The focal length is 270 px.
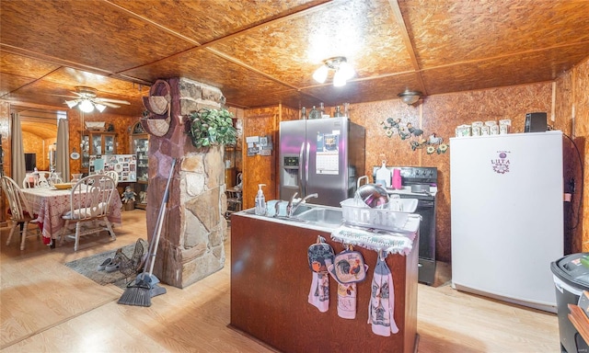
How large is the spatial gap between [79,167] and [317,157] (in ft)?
17.7

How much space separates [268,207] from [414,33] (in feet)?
4.91

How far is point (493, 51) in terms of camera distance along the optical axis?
6.22 feet

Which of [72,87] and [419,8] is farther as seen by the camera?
[72,87]

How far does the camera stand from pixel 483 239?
2.39 m

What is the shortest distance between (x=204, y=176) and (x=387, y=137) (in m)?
2.33

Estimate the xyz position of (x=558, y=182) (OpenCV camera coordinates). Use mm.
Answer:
(2090, 47, 2117)

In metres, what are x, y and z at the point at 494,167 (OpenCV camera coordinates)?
(1.75, -0.08, 2.33)

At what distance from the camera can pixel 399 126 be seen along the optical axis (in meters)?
3.41

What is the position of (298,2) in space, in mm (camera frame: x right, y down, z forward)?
(20, -855, 1310)

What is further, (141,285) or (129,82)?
(129,82)

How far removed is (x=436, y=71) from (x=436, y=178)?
4.30ft

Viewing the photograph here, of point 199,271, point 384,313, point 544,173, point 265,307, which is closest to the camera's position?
point 384,313

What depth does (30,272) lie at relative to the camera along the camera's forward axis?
2.82 metres

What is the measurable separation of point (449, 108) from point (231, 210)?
12.6 feet

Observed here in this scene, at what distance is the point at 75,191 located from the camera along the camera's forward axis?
3.62 meters

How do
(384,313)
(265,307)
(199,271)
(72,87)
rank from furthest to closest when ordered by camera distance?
(72,87)
(199,271)
(265,307)
(384,313)

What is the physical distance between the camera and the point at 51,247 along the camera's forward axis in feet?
11.7

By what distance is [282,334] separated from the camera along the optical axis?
1707 millimetres

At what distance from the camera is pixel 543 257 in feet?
7.08

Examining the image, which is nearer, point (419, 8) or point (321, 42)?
point (419, 8)

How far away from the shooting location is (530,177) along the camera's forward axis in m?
2.19

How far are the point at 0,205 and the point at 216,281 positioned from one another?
4380mm
